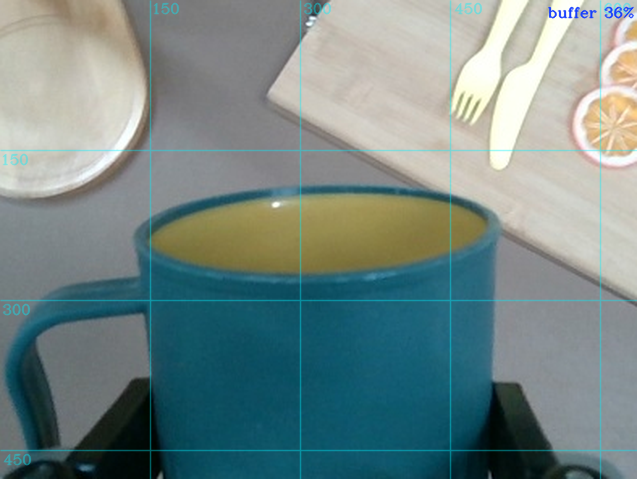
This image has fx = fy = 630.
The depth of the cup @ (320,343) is 11.0 centimeters.
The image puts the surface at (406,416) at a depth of 11.8 centimeters.
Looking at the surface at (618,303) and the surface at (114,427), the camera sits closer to the surface at (114,427).
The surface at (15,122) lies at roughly 42.8 centimeters from the camera.
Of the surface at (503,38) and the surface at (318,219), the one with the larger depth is the surface at (503,38).
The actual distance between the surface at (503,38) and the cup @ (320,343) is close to 36.8 centimeters.
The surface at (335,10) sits 43.2 centimeters from the camera.
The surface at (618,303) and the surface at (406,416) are 34.4 centimeters apart.
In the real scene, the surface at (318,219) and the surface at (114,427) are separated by 7.0 centimeters, point to point.
